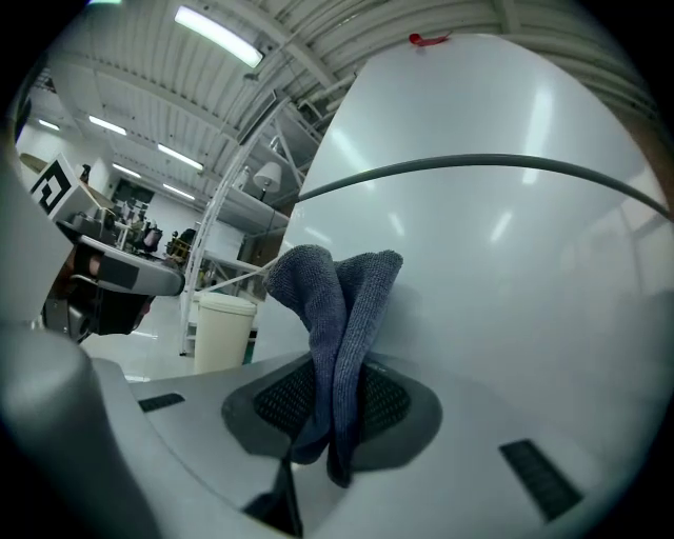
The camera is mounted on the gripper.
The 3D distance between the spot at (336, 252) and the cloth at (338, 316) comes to 78 mm.
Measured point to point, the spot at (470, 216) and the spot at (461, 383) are 108 mm apart.
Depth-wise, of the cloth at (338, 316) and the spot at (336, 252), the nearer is the cloth at (338, 316).
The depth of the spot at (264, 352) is 186 mm.
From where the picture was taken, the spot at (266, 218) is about 1166 mm away.
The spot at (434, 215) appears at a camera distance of 103 mm.
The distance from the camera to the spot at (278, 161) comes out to 1027 mm.
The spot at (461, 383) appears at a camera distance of 69 mm.
